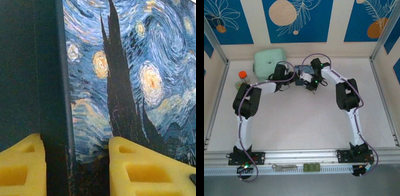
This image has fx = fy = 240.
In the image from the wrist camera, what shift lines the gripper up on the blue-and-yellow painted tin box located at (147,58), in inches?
right: 1.4; up: 0.9
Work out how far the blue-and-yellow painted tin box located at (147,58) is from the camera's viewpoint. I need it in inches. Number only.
4.8
